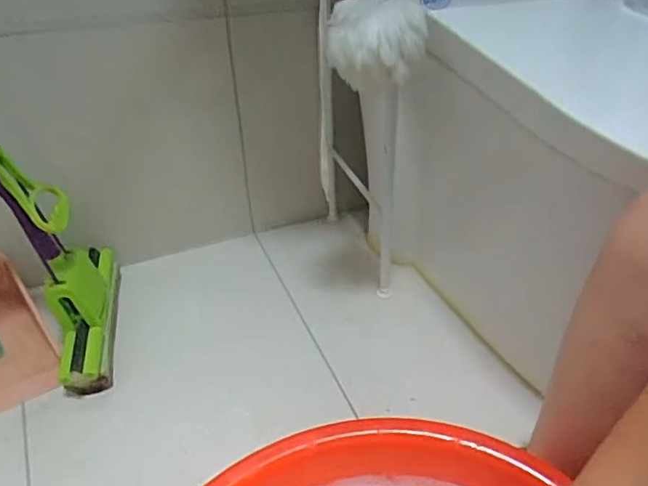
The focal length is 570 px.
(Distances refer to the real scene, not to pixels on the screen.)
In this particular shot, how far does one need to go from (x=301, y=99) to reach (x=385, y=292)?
1.546ft

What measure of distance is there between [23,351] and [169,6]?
0.583 metres

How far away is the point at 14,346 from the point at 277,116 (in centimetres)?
66.7

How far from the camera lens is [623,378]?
42.1 centimetres

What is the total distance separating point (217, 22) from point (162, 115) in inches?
11.08

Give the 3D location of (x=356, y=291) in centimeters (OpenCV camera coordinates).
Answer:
(6.3, 9.1, 103.2)

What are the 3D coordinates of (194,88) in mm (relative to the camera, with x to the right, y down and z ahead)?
(-239, -289, 1147)

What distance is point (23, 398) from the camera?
88.0cm

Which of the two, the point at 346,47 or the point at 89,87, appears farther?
the point at 89,87

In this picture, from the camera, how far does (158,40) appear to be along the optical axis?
97.9cm

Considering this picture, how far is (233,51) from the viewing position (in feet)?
3.515

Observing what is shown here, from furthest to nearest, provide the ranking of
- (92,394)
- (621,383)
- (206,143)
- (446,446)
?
(206,143)
(92,394)
(446,446)
(621,383)

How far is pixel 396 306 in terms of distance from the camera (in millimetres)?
992

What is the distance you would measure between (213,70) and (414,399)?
0.696 metres

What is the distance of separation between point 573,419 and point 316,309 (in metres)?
0.538

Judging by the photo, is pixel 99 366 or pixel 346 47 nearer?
pixel 346 47

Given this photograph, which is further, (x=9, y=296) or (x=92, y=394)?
(x=9, y=296)

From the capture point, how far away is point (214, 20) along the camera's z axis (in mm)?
967

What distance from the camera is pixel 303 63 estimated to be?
112.2 cm

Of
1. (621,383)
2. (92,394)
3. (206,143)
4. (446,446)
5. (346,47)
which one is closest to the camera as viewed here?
(621,383)

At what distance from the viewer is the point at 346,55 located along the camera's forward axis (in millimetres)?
628

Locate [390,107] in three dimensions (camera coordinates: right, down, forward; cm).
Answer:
(8.8, -16.9, 73.0)

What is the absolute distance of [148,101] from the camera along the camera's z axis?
1142 millimetres
